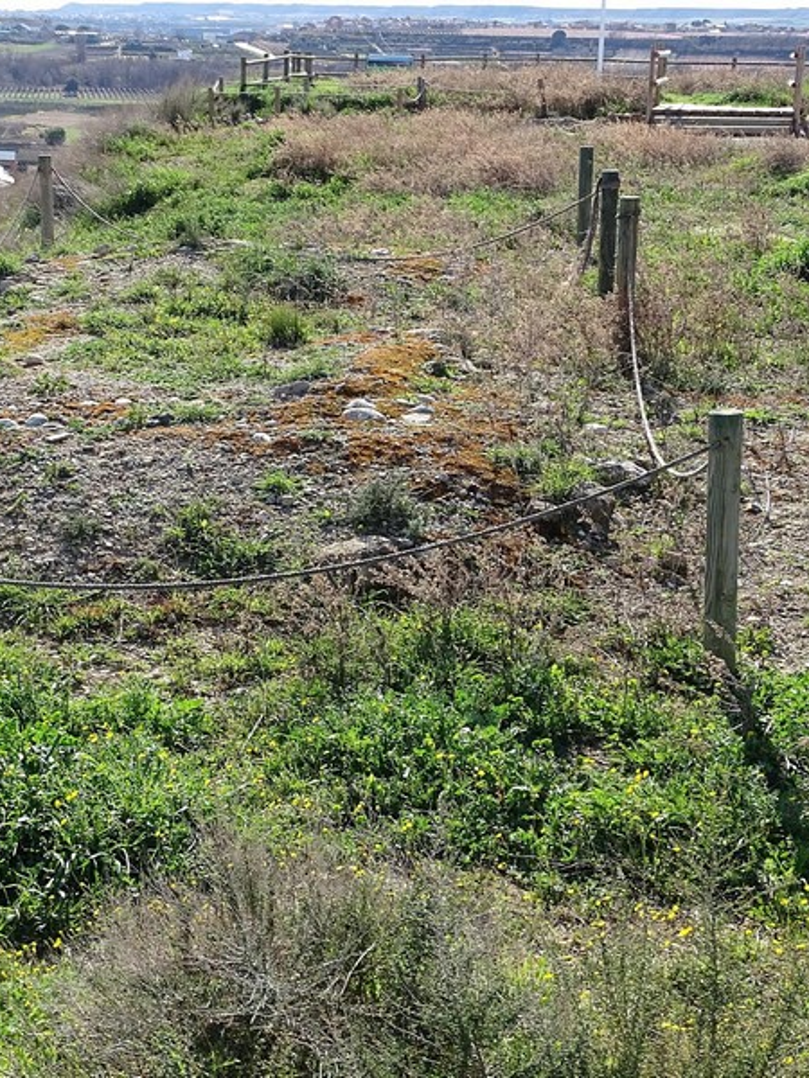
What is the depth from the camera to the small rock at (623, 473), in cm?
789.5
